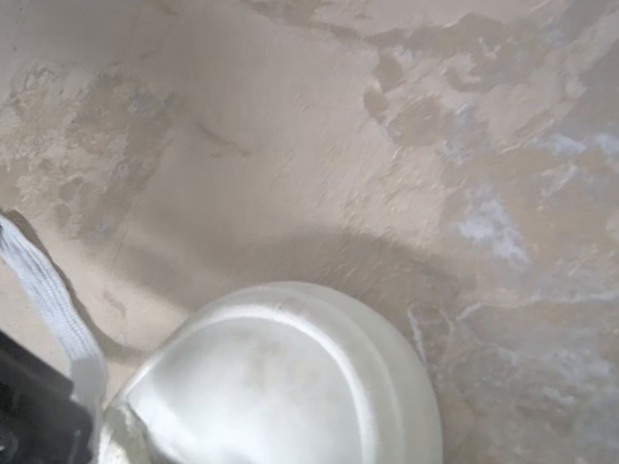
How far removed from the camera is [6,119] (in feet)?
0.906

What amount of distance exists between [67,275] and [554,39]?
0.206 m

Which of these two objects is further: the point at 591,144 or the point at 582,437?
the point at 591,144

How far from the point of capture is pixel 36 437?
0.086 metres

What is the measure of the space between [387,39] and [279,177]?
0.208 feet

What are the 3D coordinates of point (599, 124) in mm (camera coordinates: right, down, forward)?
(83, -28, 164)

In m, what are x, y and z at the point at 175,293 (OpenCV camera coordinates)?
(-0.054, 0.024, 0.190)

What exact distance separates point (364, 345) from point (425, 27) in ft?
0.426

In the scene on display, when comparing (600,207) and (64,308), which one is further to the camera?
(64,308)

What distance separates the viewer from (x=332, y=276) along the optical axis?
17.1 centimetres

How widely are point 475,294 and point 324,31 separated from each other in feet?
0.396

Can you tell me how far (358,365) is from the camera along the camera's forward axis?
110 mm

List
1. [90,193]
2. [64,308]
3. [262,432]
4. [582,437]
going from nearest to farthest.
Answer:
[262,432]
[582,437]
[64,308]
[90,193]

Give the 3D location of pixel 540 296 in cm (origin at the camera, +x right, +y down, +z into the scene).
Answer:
(6.4, 1.8, 14.9)

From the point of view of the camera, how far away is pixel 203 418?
0.360 ft

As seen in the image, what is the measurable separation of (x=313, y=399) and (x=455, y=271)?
0.072m

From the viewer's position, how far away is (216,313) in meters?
0.124

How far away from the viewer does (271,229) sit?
186 mm

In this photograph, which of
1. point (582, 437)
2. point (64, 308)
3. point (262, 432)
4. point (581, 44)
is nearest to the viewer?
point (262, 432)

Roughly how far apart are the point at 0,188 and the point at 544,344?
0.873 ft

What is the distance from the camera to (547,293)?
5.85 inches

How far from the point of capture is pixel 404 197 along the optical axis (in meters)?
0.175

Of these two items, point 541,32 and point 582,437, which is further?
point 541,32
